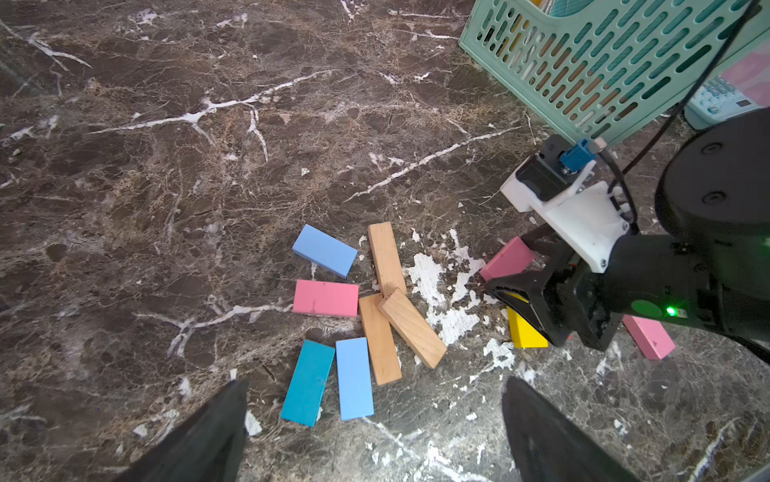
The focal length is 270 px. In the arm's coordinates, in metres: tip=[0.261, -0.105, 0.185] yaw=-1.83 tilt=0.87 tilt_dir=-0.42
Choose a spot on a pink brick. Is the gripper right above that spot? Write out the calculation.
Pink brick: at (319, 298)
Where the gripper would land: (344, 370)
Error right in the picture ~ -0.026 m
Error up in the picture ~ 0.058 m
Picture right, in the arm's axes = (cos(yaw), sin(yaw)) = (cos(-1.83), sin(-1.83)) = (-0.256, -0.967)
Picture up, in the arm's axes = (-sin(yaw), cos(yaw)) = (0.967, -0.256)
Move = error right * picture right + error up * picture up = -0.026 * (-0.256, -0.967) + 0.058 * (0.967, -0.256) = (0.063, 0.010) m
Goal = tip + move = (0.261, -0.105) + (0.063, 0.010) = (0.324, -0.095) m
Distance to move = sqrt(0.063**2 + 0.010**2) = 0.064 m
Lined up (within 0.02 m)? 0.064 >= 0.02, so no
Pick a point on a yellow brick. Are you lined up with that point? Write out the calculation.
Yellow brick: at (527, 338)
Where the gripper would land: (344, 370)
Error right in the picture ~ 0.185 m
Error up in the picture ~ 0.024 m
Picture right, in the arm's axes = (cos(yaw), sin(yaw)) = (cos(-1.83), sin(-1.83)) = (-0.256, -0.967)
Picture up, in the arm's axes = (-sin(yaw), cos(yaw)) = (0.967, -0.256)
Move = error right * picture right + error up * picture up = 0.185 * (-0.256, -0.967) + 0.024 * (0.967, -0.256) = (-0.024, -0.185) m
Goal = tip + move = (0.261, -0.105) + (-0.024, -0.185) = (0.237, -0.290) m
Distance to move = sqrt((-0.024)**2 + (-0.185)**2) = 0.187 m
Lined up (within 0.02 m)? 0.187 >= 0.02, so no
